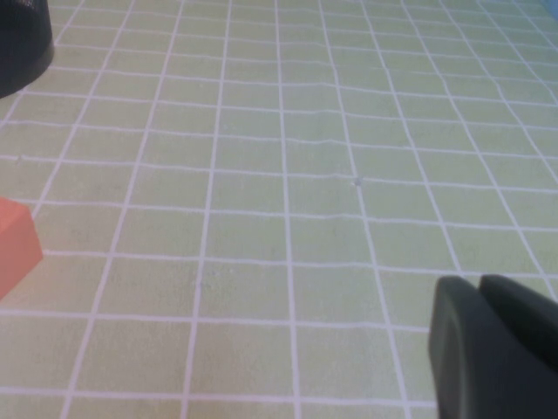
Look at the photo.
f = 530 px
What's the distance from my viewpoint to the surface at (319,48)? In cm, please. ~48.2 centimeters
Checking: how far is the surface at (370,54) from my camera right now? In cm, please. ~48.2 centimeters
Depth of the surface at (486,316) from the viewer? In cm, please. ~9.4 centimeters
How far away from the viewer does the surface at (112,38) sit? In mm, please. ~451 millimeters
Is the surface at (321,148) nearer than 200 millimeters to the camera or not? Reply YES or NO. NO
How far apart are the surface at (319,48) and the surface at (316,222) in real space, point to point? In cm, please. ~23.3 centimeters
